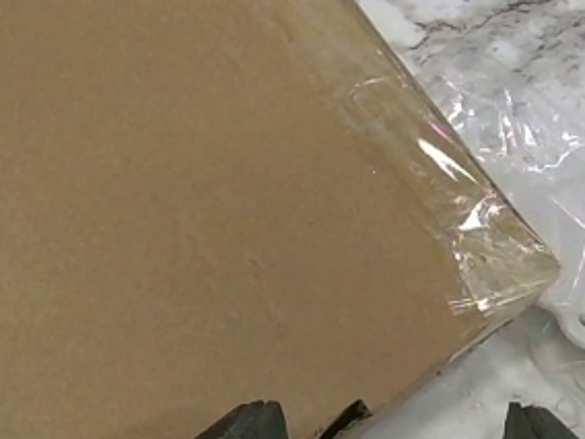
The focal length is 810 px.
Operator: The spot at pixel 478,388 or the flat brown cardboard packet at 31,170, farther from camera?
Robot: spot at pixel 478,388
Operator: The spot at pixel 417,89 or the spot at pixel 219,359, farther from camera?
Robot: spot at pixel 417,89
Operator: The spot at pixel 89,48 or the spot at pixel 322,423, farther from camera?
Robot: spot at pixel 89,48
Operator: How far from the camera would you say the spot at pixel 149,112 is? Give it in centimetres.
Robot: 19.8
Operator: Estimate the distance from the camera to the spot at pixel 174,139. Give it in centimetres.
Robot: 19.6
